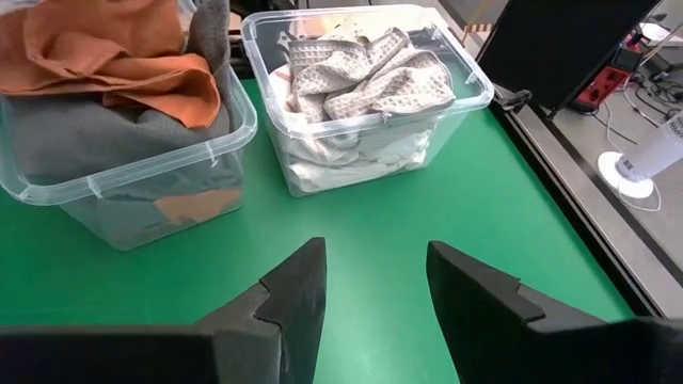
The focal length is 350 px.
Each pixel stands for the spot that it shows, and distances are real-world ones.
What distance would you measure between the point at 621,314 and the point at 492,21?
255.5cm

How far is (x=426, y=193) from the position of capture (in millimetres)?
487

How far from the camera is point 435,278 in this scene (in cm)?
9.7

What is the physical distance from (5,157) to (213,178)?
0.492ft

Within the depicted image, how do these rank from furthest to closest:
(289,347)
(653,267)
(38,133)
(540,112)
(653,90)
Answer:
(653,90)
(540,112)
(653,267)
(38,133)
(289,347)

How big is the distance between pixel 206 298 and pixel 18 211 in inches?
9.10

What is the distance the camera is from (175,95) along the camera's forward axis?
0.978 ft

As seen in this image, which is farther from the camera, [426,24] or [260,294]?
[426,24]

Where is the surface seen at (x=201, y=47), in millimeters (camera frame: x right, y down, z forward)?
(-138, -137, 325)

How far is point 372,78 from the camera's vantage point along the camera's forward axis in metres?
0.390

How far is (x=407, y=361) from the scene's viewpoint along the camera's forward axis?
1.191ft

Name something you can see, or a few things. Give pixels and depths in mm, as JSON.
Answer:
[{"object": "grey-checked towel", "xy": [363, 75], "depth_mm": 385}, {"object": "rust-orange towel", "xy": [108, 58], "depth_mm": 278}, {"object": "dark grey towel", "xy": [118, 140], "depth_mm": 272}]

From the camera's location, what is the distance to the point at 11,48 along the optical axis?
0.858ft

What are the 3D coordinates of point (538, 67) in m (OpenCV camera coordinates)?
(1.021, -0.667, 1.829)

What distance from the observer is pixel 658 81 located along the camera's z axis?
240.6 cm

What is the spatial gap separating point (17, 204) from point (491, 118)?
67.1 centimetres

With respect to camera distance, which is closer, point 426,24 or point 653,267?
point 426,24

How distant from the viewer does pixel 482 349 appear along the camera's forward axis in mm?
73
